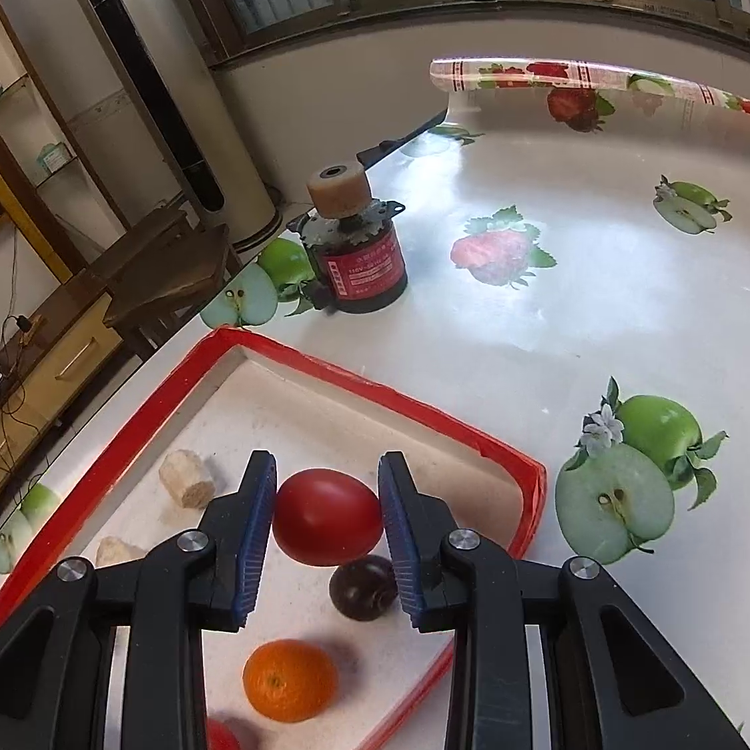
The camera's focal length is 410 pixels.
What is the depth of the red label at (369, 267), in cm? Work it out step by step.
True span ≈ 4.7 cm
Endpoints: (333, 284), (401, 254)
Apparent span = √((401 − 333)² + (284 − 254)²) = 74 px
Depth = focal length × true span ÷ apparent span = 410 × 4.7 ÷ 74 = 26.0 cm
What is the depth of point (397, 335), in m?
0.244
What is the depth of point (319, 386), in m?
0.220
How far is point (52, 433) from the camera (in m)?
1.487
